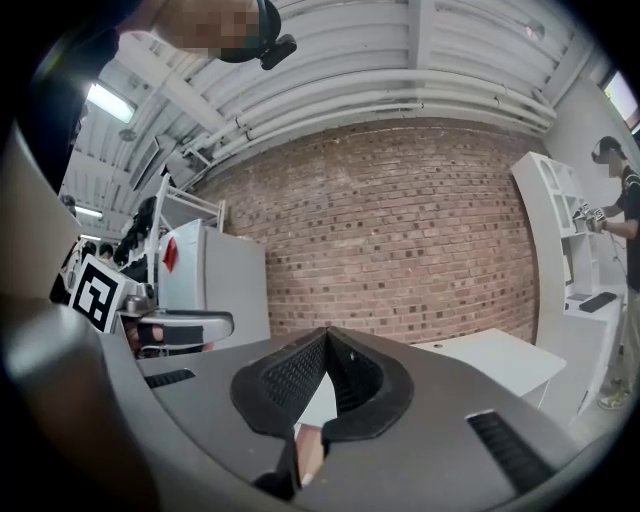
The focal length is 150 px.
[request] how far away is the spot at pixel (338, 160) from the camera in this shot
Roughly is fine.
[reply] 109 centimeters
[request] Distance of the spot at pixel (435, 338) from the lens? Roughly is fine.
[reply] 77 centimeters
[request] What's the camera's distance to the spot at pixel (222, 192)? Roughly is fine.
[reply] 143 centimeters
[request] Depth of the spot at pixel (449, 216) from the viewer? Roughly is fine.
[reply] 83 centimeters
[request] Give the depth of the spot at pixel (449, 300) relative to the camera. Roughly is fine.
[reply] 78 centimeters
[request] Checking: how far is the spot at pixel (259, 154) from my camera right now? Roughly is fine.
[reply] 134 centimeters
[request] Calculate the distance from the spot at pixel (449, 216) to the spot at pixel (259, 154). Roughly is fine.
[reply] 180 centimeters
